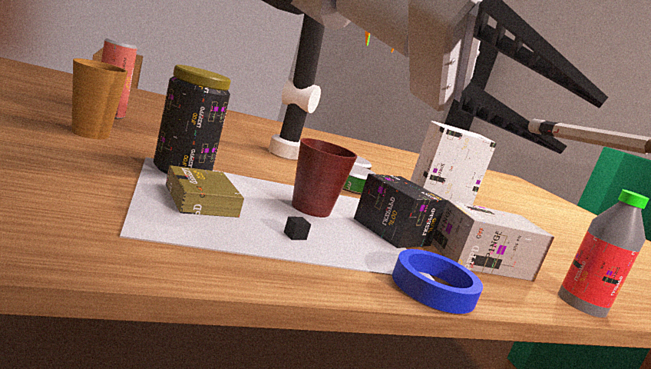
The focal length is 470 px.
> Please tell me the depth of the box @ (399,211) as seen from the camera. No need to be exact.
62cm.
> Report the depth value at pixel (269,129). No need to be exact.
116cm.
> Is the distance from the camera to pixel (64,320) greater than the distance to pixel (391,31)? (yes/no)
Yes.
> I'm trying to figure out how much farther back pixel (140,144) is than pixel (434,46). Any idea? No need to be exact.
44cm.
> Quick one: how much further out is pixel (368,364) than pixel (11,319)? No need to be exact.
31cm.
